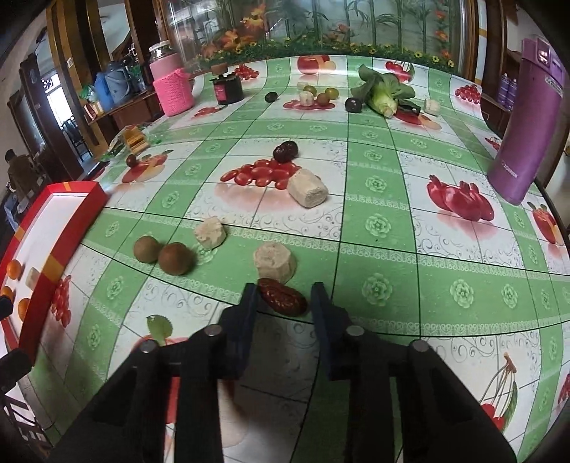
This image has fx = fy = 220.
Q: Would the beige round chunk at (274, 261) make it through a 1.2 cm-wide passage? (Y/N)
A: N
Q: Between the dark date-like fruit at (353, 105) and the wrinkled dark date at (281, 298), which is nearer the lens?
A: the wrinkled dark date
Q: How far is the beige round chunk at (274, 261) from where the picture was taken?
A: about 13.0 cm
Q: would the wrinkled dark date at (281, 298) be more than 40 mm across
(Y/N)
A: N
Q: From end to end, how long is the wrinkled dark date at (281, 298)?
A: about 3.0 cm
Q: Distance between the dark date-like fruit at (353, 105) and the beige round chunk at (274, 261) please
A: about 28.4 cm
